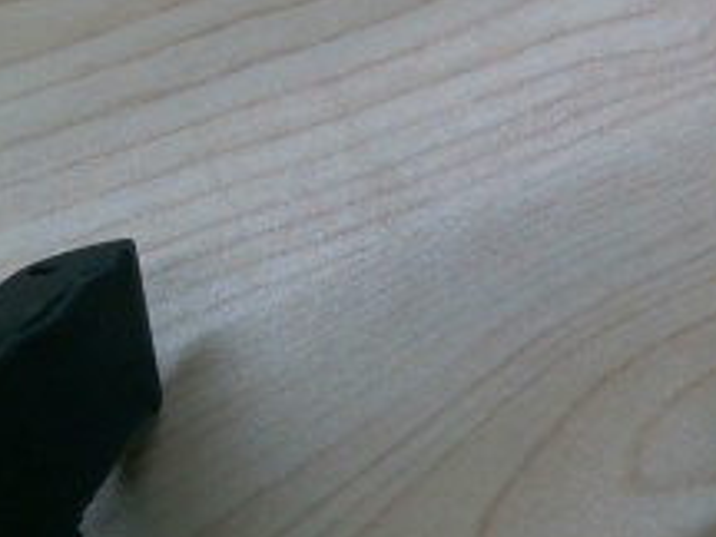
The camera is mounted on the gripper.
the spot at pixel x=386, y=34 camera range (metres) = 0.119
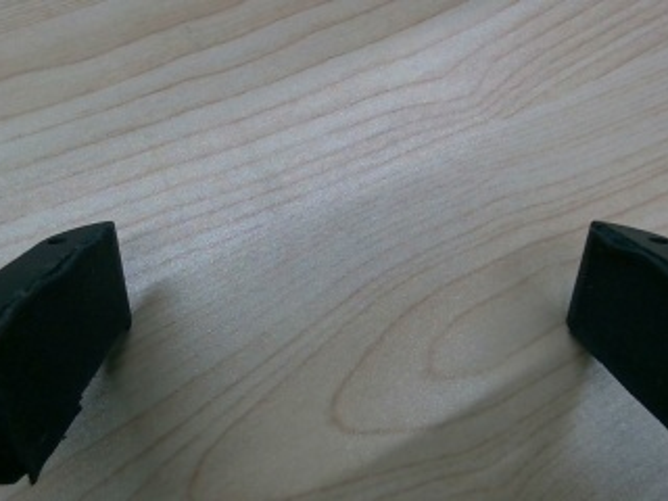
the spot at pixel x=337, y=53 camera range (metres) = 0.123
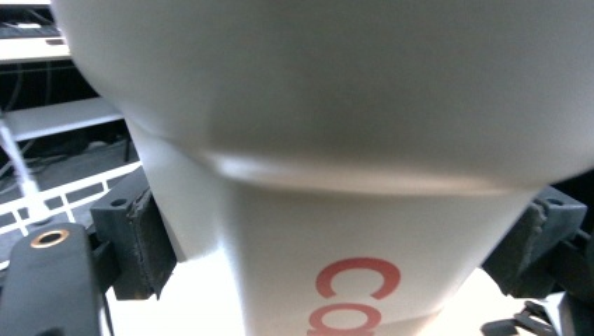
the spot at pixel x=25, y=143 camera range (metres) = 1.761
